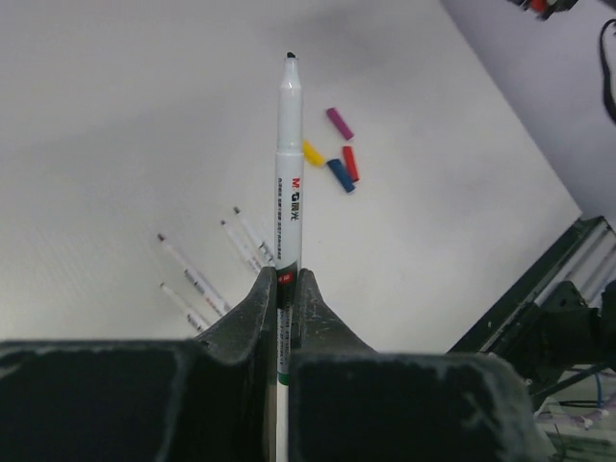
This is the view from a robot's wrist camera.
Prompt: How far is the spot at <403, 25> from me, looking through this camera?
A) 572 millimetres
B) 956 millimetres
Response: A

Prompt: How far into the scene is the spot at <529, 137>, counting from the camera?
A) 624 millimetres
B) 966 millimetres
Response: A

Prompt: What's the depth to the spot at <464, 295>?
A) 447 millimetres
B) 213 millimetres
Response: A

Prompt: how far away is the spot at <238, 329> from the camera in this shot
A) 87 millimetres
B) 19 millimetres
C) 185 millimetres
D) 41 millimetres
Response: A

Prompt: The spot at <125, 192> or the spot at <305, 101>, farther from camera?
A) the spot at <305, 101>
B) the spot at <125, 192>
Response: A

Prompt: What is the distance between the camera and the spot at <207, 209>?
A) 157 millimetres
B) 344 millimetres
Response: B

